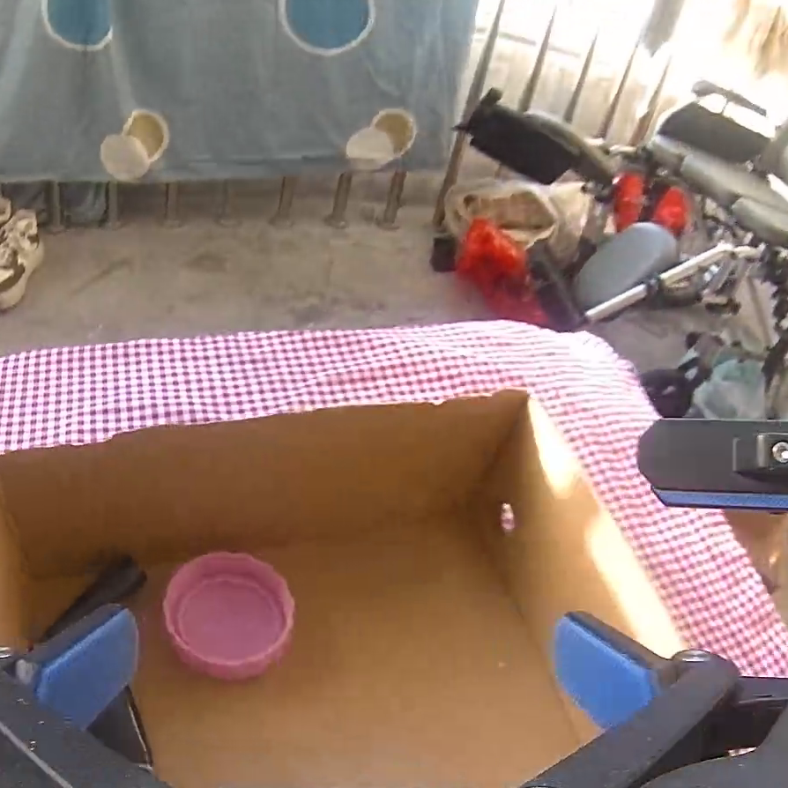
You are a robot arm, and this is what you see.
**what is distance of the cardboard box at 434,540 to the camera**
41.5 cm

**what is distance of the pink lid to the camera**
35.0 cm

**Planning a pinch grasp: is the pink lid narrower than the 10 cm finger gap? (Y/N)**
Y

